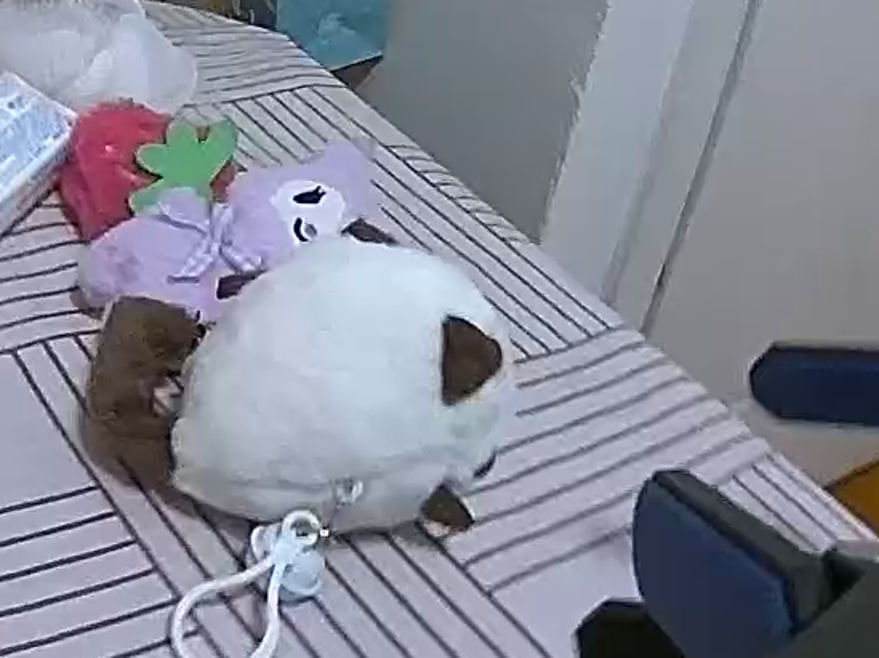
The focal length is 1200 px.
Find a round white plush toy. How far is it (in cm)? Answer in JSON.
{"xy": [349, 393], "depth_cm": 26.9}
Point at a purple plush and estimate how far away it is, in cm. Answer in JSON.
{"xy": [189, 248], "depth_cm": 35.3}
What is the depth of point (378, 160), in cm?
50.1
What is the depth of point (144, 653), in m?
0.260
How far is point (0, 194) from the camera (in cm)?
37.7
